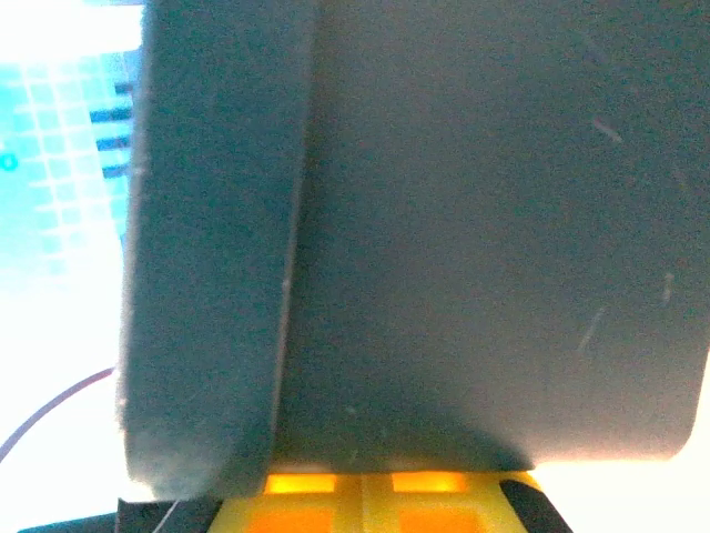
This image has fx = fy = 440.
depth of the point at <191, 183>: 5 cm
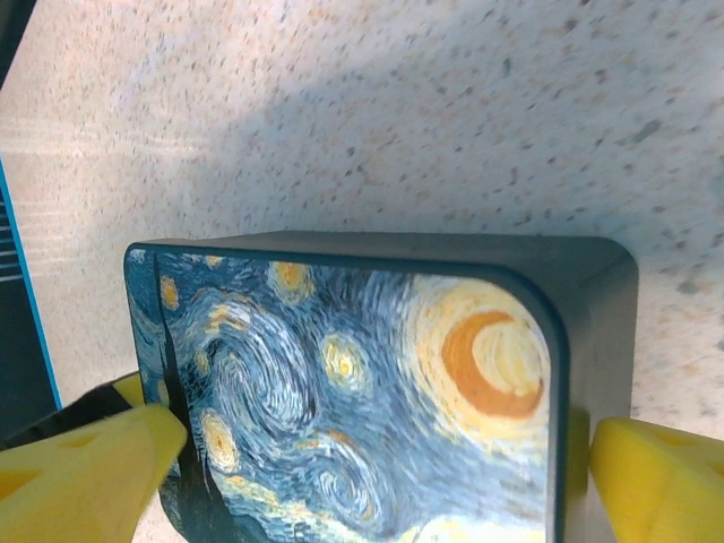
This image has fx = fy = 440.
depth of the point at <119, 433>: 8 cm
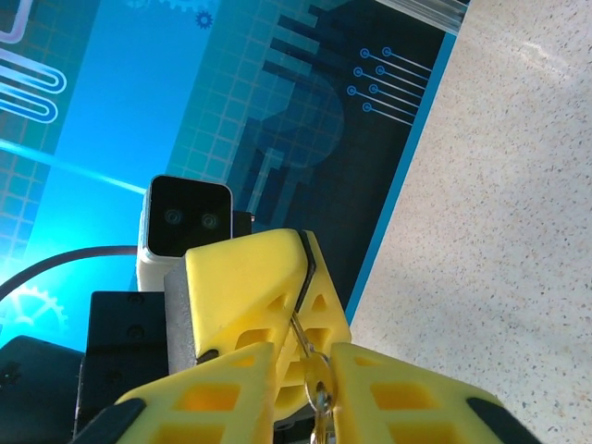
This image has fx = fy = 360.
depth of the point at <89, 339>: 13 cm
